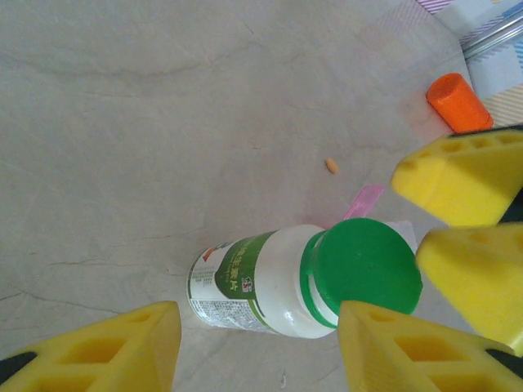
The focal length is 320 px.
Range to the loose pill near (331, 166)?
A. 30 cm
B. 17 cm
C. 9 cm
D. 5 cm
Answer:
A.
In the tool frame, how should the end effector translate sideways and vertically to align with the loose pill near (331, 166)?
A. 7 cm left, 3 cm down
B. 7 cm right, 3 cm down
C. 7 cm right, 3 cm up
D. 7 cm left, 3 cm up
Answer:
B.
